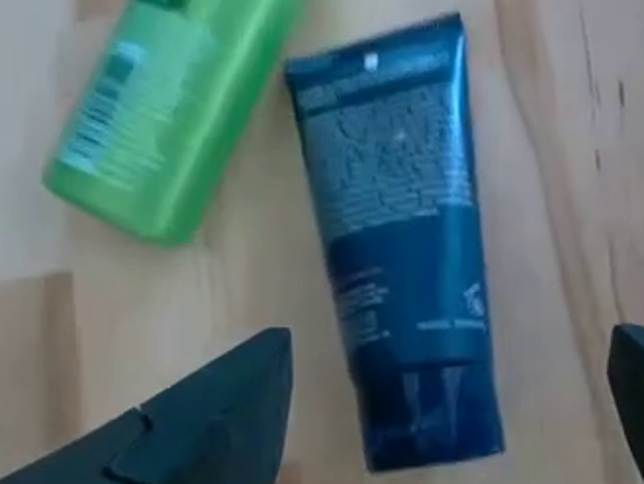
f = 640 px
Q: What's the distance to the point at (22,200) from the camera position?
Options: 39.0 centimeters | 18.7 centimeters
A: 18.7 centimeters
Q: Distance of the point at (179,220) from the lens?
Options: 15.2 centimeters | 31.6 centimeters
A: 15.2 centimeters
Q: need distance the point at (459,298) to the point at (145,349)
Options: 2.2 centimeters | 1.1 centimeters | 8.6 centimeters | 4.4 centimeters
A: 8.6 centimeters
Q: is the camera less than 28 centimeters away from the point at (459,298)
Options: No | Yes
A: Yes
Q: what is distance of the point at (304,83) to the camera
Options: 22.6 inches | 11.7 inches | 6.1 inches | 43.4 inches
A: 6.1 inches
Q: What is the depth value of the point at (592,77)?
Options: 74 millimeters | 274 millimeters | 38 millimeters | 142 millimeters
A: 142 millimeters
